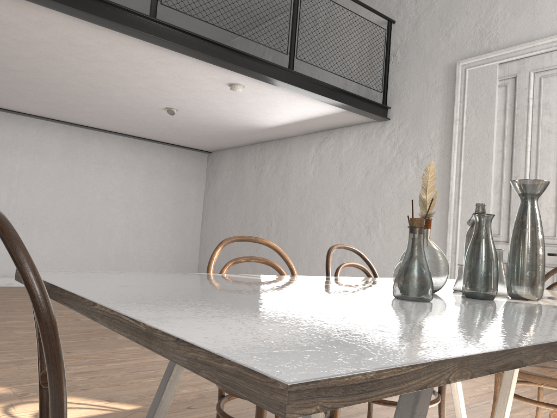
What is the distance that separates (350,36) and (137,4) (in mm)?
3478

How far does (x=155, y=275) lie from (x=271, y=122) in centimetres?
508

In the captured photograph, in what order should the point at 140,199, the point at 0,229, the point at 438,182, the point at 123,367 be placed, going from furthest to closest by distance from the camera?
the point at 140,199 → the point at 438,182 → the point at 123,367 → the point at 0,229

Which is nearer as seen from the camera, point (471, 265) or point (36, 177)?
point (471, 265)

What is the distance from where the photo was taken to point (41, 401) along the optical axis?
98 centimetres

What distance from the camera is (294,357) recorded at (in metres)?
0.51

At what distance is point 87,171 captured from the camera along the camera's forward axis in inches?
297

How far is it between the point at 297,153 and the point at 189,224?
2.77m

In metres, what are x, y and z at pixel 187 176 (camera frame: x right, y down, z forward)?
(-1.63, -0.66, 8.63)

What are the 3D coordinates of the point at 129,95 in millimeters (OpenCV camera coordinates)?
(-1718, -1353, 5550)

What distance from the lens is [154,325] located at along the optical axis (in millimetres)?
622

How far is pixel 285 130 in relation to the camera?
262 inches

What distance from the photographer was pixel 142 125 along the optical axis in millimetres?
7040

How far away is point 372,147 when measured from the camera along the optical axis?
5845 millimetres

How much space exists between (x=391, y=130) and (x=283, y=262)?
245 cm

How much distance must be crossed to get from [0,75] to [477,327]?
5.73 m

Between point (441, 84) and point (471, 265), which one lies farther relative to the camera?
point (441, 84)

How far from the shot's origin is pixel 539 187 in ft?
5.02

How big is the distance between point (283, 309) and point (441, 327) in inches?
10.7

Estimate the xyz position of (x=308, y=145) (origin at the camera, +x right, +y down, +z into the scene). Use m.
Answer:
(0.42, -0.95, 6.76)

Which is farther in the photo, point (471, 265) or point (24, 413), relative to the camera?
point (24, 413)

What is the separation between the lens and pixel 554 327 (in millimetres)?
909

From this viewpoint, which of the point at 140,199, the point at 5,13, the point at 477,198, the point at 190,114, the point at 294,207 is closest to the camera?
the point at 5,13
